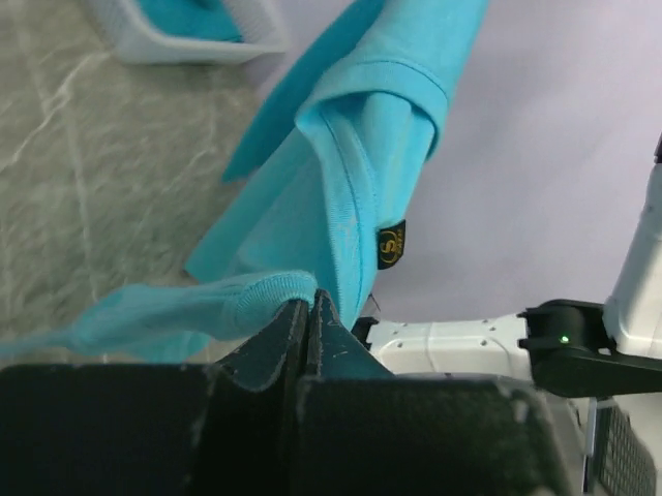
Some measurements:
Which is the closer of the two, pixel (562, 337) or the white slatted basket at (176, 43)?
pixel (562, 337)

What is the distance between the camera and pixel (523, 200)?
0.691 m

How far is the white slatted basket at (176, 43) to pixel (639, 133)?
0.672 m

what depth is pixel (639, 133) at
0.597 m

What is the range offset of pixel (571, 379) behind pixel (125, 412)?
0.377 m

